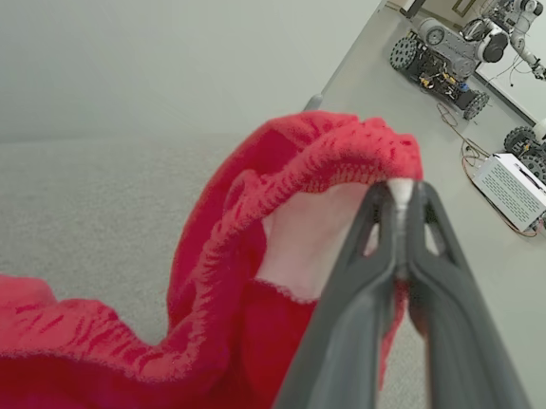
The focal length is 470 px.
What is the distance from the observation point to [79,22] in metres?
0.68

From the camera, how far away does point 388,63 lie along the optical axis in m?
2.79

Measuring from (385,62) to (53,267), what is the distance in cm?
272.6

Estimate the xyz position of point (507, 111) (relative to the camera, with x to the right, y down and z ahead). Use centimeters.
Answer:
(189.3, -75.7, 344.1)

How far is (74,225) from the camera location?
0.42 meters

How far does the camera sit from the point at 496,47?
2574 millimetres

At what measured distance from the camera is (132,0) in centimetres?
69.8

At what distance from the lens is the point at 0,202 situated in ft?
1.35

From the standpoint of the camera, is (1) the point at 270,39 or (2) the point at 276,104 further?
(2) the point at 276,104

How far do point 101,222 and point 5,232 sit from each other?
6.9cm

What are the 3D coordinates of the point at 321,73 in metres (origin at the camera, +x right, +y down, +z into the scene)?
(0.116, -0.320, 1.113)

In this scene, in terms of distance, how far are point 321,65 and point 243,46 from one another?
10.04 inches

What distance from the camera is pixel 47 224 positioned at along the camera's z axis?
1.358 ft

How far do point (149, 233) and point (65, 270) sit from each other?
3.09 inches

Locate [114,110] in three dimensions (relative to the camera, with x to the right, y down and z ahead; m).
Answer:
(-0.262, -0.161, 0.849)

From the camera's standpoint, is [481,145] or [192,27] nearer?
[192,27]

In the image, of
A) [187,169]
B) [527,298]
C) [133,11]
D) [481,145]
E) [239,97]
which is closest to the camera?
[187,169]

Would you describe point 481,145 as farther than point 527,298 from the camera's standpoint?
Yes

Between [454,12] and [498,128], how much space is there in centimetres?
167.7

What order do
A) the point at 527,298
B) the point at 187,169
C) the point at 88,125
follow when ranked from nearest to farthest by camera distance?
the point at 187,169, the point at 88,125, the point at 527,298

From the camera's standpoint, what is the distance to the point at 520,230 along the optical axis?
6.189ft

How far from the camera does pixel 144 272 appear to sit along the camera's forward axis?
1.366 ft

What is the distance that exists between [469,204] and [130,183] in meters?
1.79
